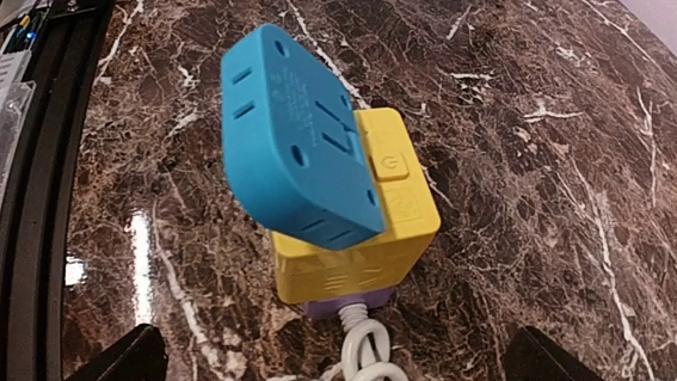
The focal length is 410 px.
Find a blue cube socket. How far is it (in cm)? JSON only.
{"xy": [297, 171], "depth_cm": 9.4}
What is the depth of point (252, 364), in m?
0.181
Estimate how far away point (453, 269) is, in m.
0.224
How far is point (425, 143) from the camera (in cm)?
28.3
